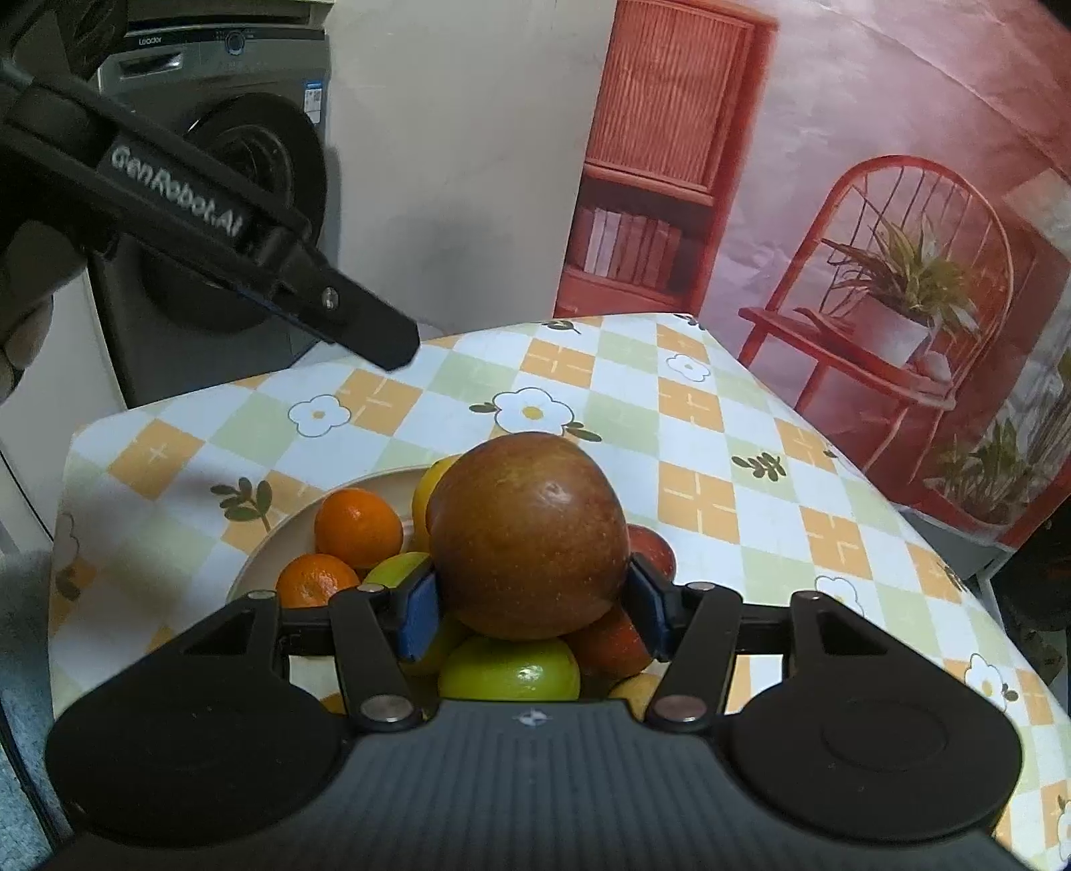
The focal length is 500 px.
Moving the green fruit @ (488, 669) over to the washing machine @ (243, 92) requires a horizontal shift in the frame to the left.
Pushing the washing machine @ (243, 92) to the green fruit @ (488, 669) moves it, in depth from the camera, closer
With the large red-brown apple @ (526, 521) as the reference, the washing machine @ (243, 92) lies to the left in the picture.
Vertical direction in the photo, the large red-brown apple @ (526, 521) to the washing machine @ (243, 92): up.
